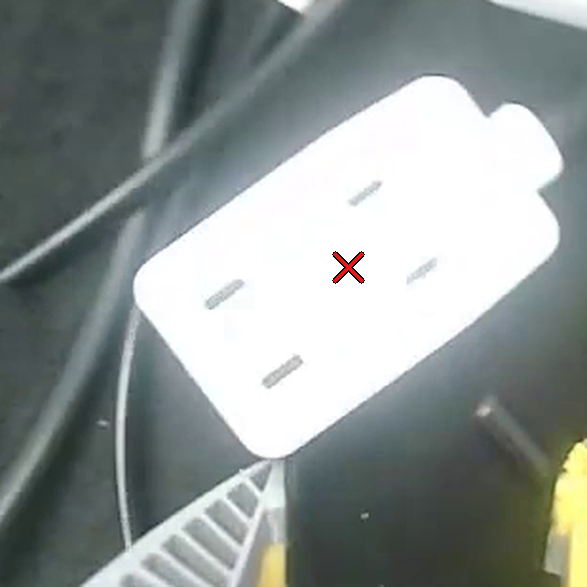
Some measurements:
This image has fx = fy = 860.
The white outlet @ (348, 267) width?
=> 0.031 metres
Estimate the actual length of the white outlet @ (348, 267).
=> 0.058 metres
